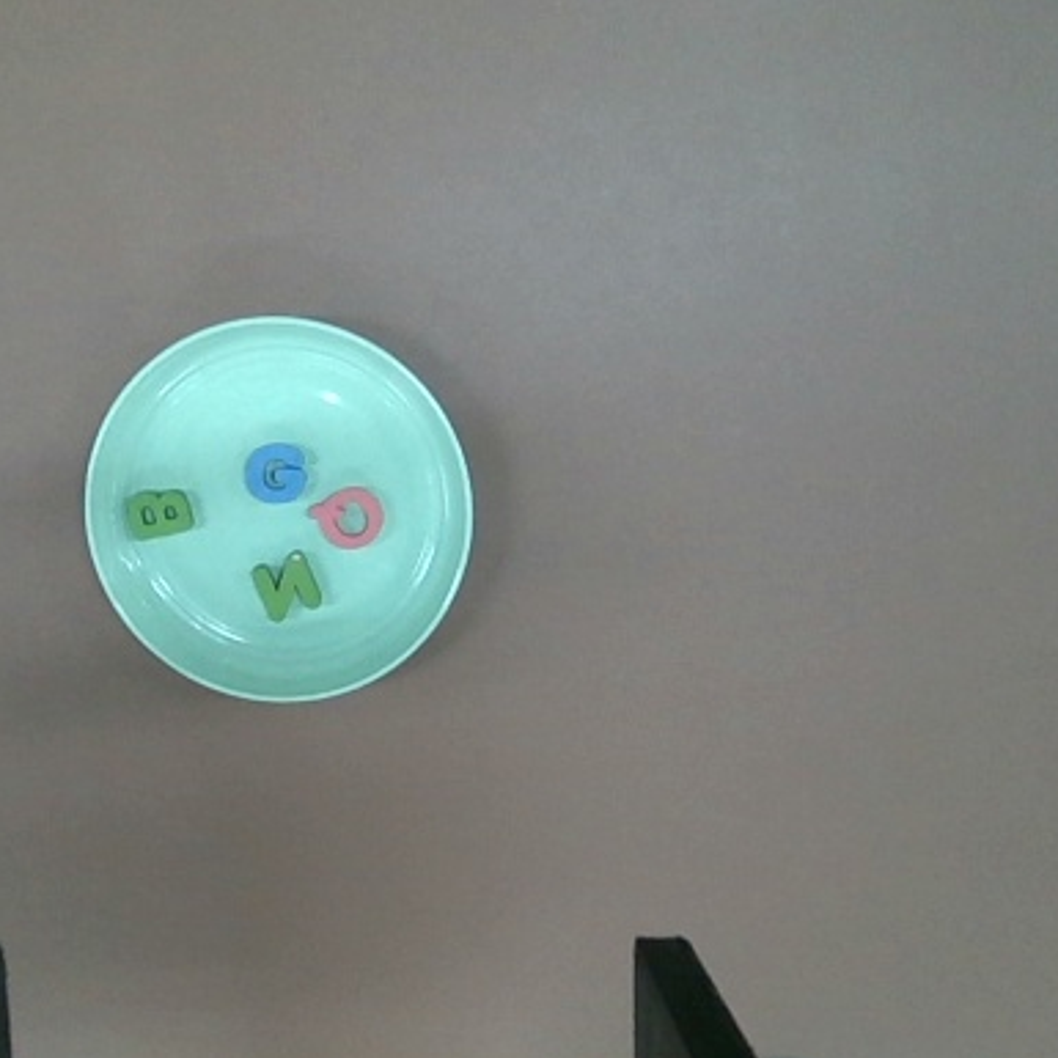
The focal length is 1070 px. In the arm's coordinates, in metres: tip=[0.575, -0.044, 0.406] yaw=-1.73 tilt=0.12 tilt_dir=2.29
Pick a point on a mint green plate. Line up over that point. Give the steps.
Mint green plate: at (278, 485)
Going straight down, the gripper lands at: (422, 525)
Offset right in the picture ≈ -0.075 m
Offset up in the picture ≈ 0.021 m
Picture right, in the arm's axes = (cos(yaw), sin(yaw)) = (cos(-1.73), sin(-1.73)) = (-0.159, -0.987)
Picture up, in the arm's axes = (-sin(yaw), cos(yaw)) = (0.987, -0.159)
Move = offset right * picture right + offset up * picture up = -0.075 * (-0.159, -0.987) + 0.021 * (0.987, -0.159) = (0.033, 0.071) m
Goal = tip + move = (0.575, -0.044) + (0.033, 0.071) = (0.608, 0.027) m
Distance to move = sqrt(0.033^2 + 0.071^2) = 0.078 m
Lined up to begin with (within 0.02 m)? 0.078 >= 0.02, so no
